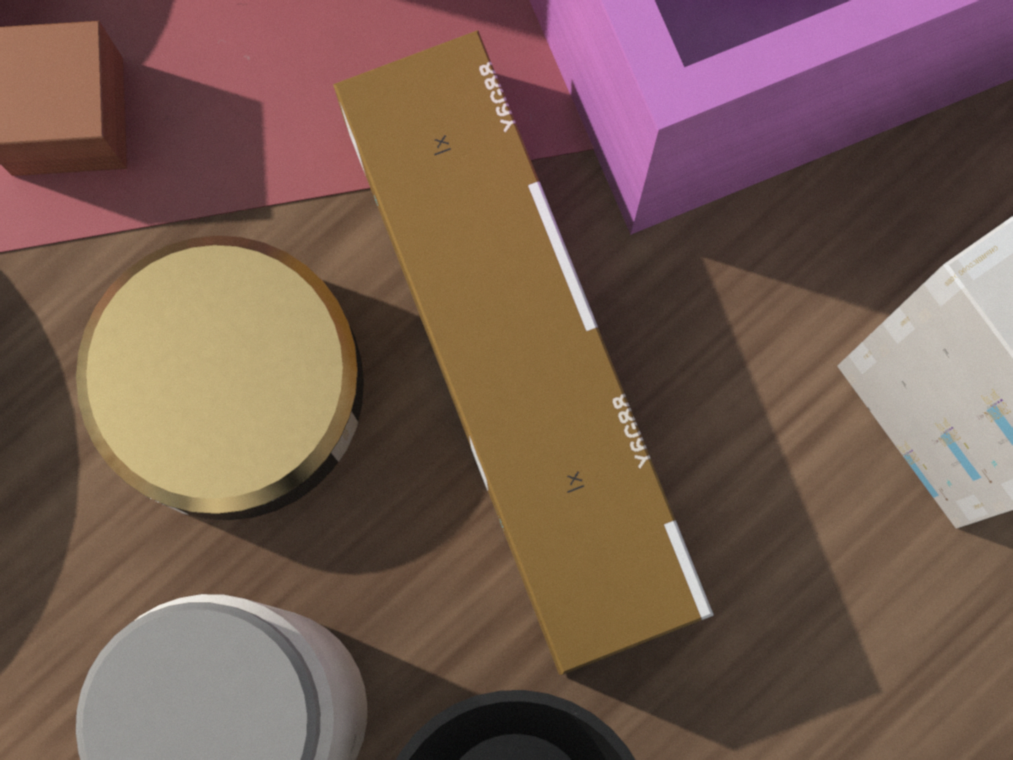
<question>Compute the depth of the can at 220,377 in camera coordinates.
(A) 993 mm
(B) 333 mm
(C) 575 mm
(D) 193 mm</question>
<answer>(C) 575 mm</answer>
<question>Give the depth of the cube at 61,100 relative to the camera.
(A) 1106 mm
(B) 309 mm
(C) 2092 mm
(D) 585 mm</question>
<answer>(D) 585 mm</answer>
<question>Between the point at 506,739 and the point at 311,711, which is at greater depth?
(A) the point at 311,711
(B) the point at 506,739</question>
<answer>(B) the point at 506,739</answer>
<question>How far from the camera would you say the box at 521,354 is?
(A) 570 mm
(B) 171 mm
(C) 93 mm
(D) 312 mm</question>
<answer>(A) 570 mm</answer>
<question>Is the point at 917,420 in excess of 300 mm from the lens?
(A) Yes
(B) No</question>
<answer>(A) Yes</answer>
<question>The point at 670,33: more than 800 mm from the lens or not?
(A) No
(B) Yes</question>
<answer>(A) No</answer>
